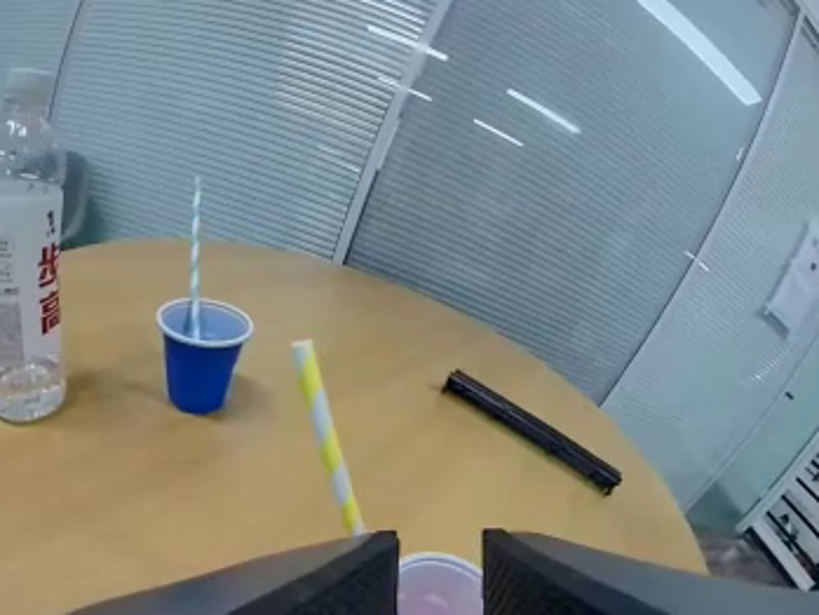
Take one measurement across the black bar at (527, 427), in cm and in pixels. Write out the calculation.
Real span ≈ 26.2 cm
Edge pixels: (448, 377), (617, 484)
Span in the image = √((617 - 448)² + (484 - 377)²) = 200 px
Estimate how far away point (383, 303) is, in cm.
70.5
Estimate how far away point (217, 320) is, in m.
0.276
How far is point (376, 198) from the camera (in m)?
0.915
